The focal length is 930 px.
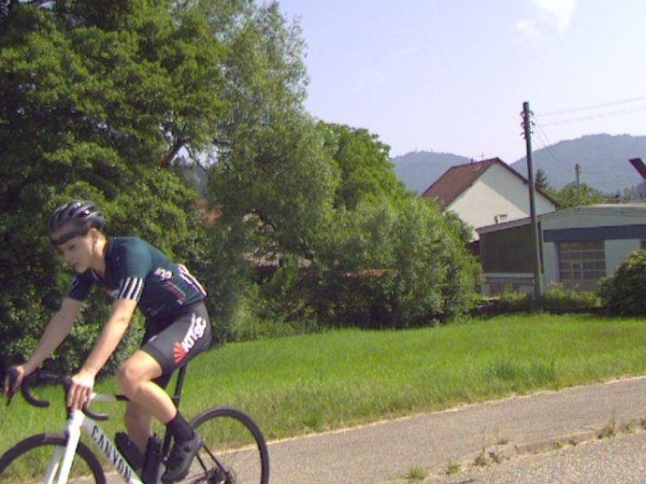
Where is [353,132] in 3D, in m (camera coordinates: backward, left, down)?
(-64.42, -1.96, -7.30)

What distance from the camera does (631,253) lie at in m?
42.7

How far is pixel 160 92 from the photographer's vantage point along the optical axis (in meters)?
24.7

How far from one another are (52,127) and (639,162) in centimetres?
3386

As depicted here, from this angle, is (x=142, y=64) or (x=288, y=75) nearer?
(x=142, y=64)

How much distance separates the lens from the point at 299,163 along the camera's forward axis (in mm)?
36435

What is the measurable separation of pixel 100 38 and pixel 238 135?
13.4 metres

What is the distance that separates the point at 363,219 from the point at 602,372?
36.1 m

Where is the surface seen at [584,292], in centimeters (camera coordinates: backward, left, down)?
(-4559, -1223, 230)

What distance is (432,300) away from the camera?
44.6m

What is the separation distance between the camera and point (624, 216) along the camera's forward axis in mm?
49778

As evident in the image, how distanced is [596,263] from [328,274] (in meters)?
16.8

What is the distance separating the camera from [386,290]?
4351cm

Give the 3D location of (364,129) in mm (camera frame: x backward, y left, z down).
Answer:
(-66510, -2775, -7717)

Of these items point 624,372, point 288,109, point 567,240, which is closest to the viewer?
point 624,372

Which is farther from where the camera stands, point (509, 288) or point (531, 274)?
point (531, 274)

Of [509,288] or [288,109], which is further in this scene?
[509,288]

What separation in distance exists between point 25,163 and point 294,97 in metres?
17.3

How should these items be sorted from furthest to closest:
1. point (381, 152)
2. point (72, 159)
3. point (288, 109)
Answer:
point (381, 152)
point (288, 109)
point (72, 159)

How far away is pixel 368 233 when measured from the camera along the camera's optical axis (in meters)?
43.9

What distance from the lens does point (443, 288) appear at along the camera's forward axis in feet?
149

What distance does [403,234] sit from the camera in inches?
1753

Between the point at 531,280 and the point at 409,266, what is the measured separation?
1485 centimetres
